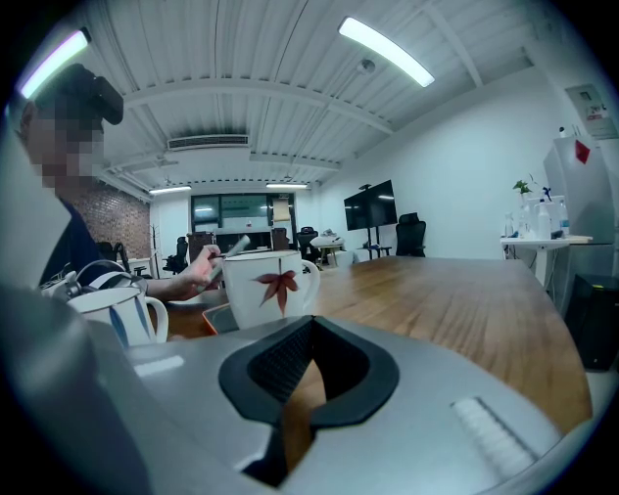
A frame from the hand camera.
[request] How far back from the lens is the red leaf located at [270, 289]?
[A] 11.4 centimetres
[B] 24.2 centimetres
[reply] A
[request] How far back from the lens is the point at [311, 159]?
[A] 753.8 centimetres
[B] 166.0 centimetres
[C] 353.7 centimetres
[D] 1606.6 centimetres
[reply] C
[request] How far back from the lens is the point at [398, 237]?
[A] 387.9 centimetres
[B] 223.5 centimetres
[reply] B
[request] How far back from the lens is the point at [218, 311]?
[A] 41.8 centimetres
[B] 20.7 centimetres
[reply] B
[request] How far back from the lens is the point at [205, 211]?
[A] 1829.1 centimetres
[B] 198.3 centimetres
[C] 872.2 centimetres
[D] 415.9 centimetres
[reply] D
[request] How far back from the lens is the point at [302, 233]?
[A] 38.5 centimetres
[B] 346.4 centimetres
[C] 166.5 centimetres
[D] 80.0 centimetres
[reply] B
